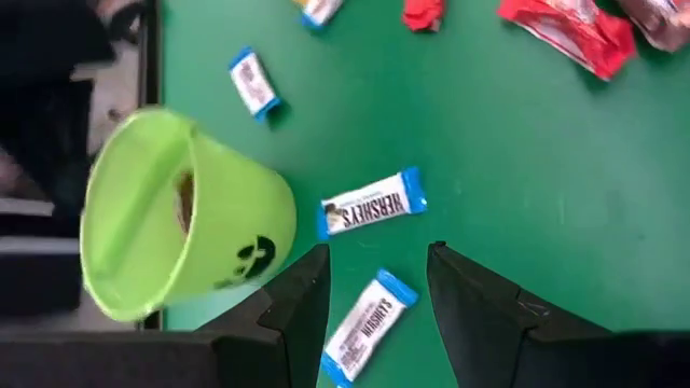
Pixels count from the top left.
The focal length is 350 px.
What is the distance between the camera and point <293, 107>? Roughly is fine. Answer in a sentence.
Point <293, 107> sits about 33 cm away.
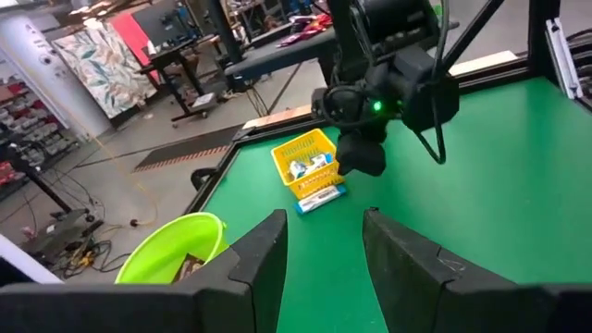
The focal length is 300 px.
What is the distance between the camera and point <166, 109>? Roughly is fine. Answer in a sentence.
Point <166, 109> sits about 560 cm away.
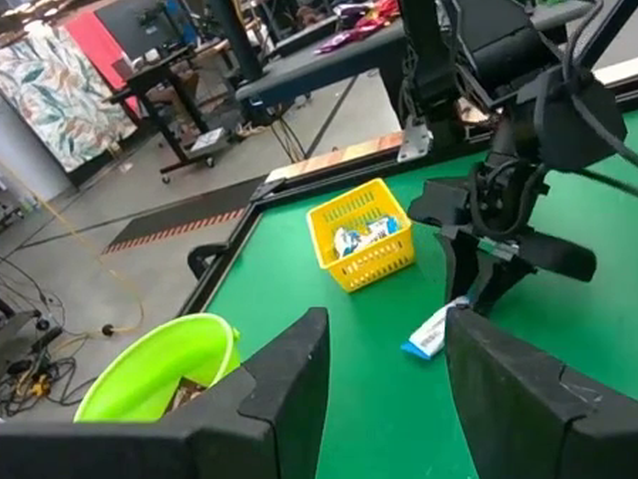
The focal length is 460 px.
What is the distance between the camera and point <148, 49>? Roughly is fine. Answer in a sentence.
Point <148, 49> sits about 404 cm away.
